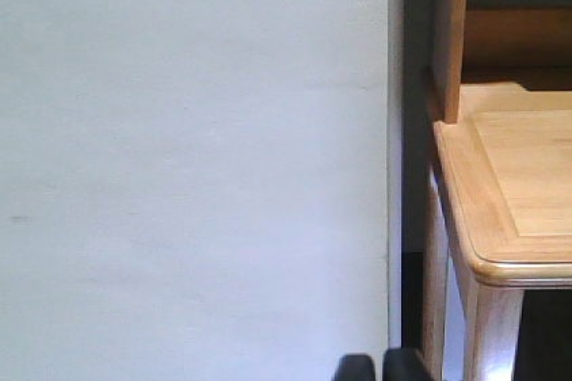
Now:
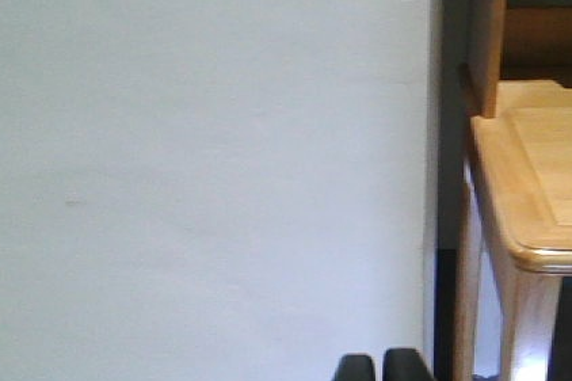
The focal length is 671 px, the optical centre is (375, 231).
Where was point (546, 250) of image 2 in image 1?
[507, 263]
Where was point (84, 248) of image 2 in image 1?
[30, 264]
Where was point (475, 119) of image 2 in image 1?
[437, 125]
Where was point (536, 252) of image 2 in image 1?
[496, 266]
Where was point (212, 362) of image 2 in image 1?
[170, 379]
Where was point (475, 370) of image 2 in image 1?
[443, 377]
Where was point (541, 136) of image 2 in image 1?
[503, 141]
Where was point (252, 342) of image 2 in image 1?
[212, 357]
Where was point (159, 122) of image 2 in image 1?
[106, 131]
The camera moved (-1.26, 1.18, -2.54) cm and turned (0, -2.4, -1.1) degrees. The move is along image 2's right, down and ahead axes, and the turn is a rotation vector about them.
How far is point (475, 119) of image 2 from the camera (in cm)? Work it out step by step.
In image 1: (437, 125)
Lens distortion: small
Without the rotation = (437, 125) rotated by (0, 2.4, 1.1) degrees = (468, 126)
Shift in x = 468 − 475 = -7 px, too small to triangulate
Estimated depth ≈ 78.3 cm
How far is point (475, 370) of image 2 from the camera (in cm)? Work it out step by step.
In image 1: (443, 377)
Lens distortion: small
Without the rotation = (443, 377) rotated by (0, 2.4, 1.1) degrees = (469, 379)
Shift in y = 379 − 370 = 9 px, too small to triangulate
Estimated depth ≈ 125.0 cm
